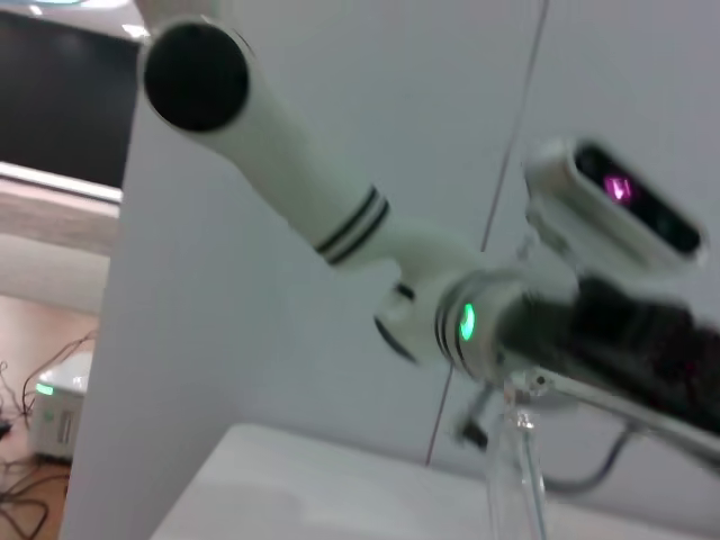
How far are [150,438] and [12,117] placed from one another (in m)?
3.69

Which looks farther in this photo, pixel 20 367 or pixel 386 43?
pixel 20 367

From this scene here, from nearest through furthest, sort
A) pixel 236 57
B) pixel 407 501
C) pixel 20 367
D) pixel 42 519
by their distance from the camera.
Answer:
1. pixel 236 57
2. pixel 407 501
3. pixel 42 519
4. pixel 20 367

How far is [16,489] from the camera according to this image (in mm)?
1748

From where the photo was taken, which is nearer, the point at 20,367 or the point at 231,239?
the point at 231,239

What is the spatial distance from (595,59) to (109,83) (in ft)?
11.76

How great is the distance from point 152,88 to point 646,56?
1.668 feet

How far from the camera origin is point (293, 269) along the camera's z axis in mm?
722

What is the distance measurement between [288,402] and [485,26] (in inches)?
17.34

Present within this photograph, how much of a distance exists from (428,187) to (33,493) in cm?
153.0

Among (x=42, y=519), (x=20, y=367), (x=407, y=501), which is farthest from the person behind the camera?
(x=20, y=367)

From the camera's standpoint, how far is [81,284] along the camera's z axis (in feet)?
11.47

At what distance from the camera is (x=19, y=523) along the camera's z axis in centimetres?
162.4

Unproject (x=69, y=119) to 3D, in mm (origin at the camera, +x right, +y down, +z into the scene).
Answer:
(-1651, -843, 3806)

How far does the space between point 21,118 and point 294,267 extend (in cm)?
370.9

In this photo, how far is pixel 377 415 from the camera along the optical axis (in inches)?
29.16

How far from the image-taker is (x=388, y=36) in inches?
27.05

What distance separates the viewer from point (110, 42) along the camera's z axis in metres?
3.74

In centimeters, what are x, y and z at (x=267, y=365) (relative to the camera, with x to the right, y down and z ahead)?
(-10.9, 10.1, 73.7)

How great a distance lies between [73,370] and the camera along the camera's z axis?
1949 mm

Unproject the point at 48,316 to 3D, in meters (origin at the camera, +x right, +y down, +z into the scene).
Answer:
(-1.520, 0.214, 3.281)

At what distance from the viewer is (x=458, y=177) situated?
70.6 centimetres

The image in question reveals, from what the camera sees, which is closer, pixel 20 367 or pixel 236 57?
pixel 236 57
